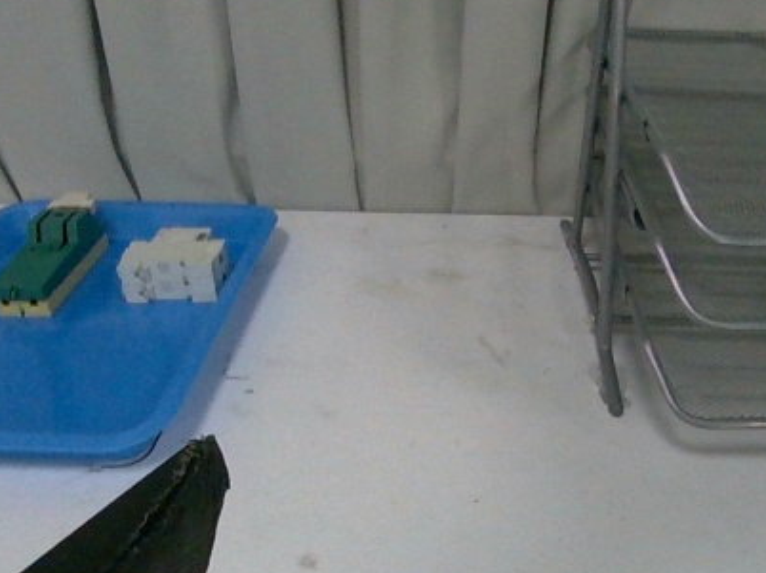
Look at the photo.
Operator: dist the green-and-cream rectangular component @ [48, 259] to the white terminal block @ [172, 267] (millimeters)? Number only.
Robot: 108
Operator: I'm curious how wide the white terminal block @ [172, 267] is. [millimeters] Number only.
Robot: 84
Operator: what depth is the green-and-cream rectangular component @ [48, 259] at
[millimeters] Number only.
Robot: 610
